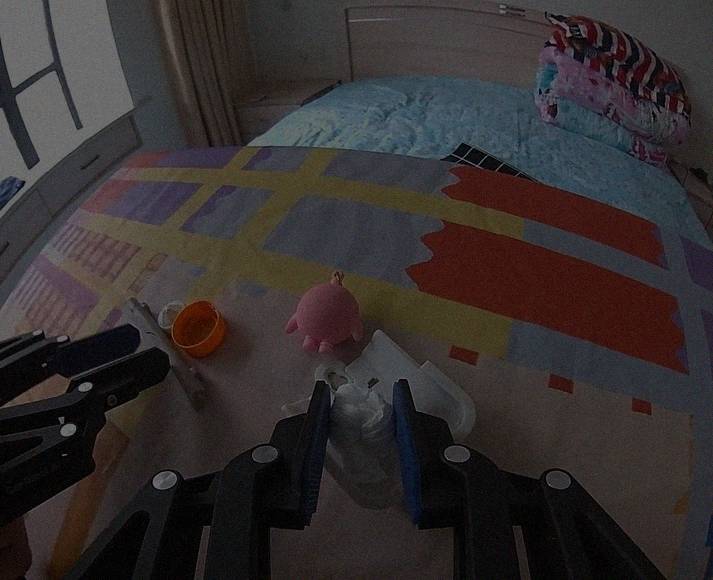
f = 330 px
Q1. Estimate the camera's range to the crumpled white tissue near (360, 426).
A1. 10.9 cm

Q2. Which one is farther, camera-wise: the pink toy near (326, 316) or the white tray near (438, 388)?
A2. the pink toy

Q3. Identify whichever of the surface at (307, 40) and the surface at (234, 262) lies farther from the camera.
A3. the surface at (307, 40)

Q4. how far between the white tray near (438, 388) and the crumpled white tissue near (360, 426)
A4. 3.2 cm

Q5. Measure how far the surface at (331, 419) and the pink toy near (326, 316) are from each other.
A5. 4.8 cm

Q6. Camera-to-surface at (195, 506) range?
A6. 5.9 cm

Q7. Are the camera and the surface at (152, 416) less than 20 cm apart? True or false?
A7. true

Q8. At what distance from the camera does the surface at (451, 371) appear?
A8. 14.2 cm

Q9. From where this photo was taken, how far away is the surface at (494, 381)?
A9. 13.6 cm

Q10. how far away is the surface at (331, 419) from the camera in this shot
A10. 11.1 cm

